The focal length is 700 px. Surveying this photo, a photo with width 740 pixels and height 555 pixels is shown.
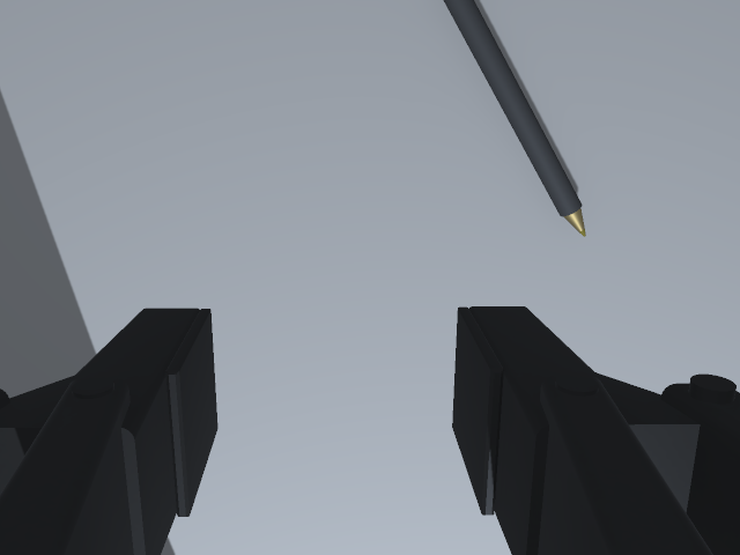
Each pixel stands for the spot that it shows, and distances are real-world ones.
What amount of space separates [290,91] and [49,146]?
77 mm

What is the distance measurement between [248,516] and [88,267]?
10.8 centimetres

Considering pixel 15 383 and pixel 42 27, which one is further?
pixel 15 383

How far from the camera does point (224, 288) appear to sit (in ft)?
0.756

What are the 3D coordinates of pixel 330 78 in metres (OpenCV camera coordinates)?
(-0.012, -0.062, 0.215)

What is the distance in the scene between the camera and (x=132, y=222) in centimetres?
22.1

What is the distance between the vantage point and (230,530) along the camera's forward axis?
0.256 metres

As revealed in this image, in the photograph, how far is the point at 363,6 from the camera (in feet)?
0.691

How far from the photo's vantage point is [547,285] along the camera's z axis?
0.795ft

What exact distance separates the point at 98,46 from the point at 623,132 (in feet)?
0.546

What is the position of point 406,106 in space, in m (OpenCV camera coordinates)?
(0.011, -0.054, 0.220)

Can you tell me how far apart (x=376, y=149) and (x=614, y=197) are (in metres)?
0.081

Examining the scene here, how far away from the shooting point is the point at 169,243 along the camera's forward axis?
0.224 m

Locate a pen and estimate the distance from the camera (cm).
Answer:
(517,110), 21.7 cm

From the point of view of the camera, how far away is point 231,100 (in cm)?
21.4

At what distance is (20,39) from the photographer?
202mm
